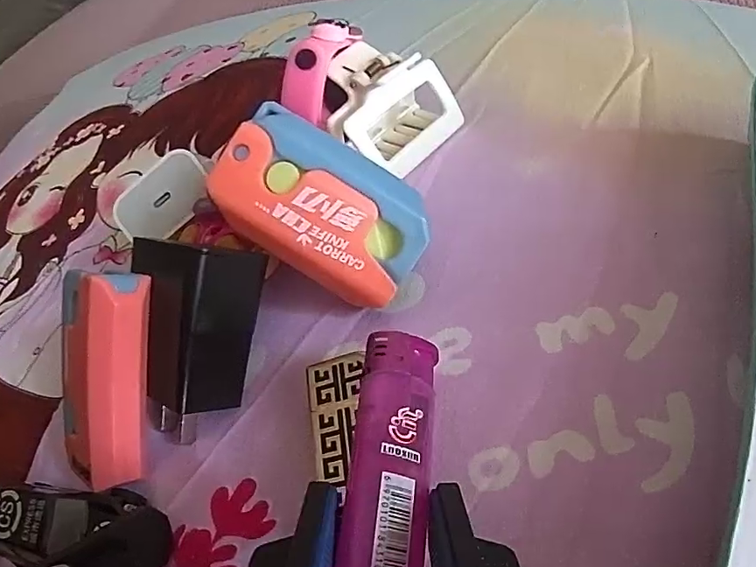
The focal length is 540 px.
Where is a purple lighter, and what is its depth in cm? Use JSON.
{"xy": [385, 492], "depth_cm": 11.4}
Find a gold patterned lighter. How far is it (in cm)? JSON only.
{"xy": [331, 409], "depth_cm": 14.8}
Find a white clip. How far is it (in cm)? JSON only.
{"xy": [402, 113], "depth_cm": 19.4}
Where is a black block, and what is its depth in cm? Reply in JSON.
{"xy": [200, 336], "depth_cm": 15.1}
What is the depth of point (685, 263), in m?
0.146
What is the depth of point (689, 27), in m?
0.208
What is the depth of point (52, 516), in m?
0.140
